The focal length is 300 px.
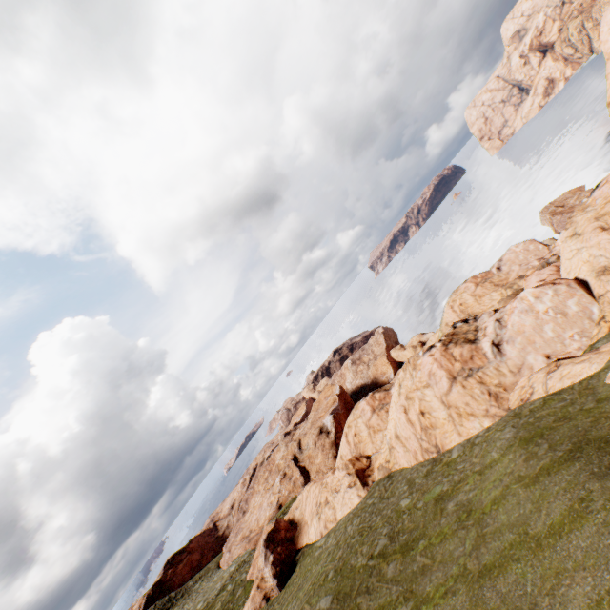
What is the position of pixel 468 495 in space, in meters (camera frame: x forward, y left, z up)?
(15.48, -8.29, -9.65)

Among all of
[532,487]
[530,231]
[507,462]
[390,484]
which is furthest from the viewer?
[530,231]

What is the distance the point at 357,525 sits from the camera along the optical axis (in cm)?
2197

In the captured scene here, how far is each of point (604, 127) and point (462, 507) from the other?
9291 centimetres

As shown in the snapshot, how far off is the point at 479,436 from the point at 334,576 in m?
12.3

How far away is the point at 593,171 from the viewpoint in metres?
58.7

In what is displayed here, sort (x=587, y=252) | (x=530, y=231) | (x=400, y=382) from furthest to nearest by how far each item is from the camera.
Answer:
(x=530, y=231)
(x=400, y=382)
(x=587, y=252)

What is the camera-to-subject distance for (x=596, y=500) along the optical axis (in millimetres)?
8656

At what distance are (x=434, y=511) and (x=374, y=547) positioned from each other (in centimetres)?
430

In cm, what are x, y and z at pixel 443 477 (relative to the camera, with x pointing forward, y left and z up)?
(1900, -864, -1072)

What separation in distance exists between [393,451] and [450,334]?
11460 millimetres

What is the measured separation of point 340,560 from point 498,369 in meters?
16.2

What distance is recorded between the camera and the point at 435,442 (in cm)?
2262

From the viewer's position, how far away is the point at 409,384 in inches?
1011

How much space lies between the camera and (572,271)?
2128 centimetres

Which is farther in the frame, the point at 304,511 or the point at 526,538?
the point at 304,511

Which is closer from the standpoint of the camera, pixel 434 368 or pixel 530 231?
pixel 434 368

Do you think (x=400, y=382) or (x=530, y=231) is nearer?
(x=400, y=382)

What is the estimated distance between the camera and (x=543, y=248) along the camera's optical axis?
42750 millimetres

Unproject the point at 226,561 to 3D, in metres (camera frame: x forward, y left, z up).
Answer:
(48.38, 12.47, -40.74)

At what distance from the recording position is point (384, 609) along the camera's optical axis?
13211 mm

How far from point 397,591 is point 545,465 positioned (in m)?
8.47

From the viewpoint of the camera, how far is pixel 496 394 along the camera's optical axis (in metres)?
20.7
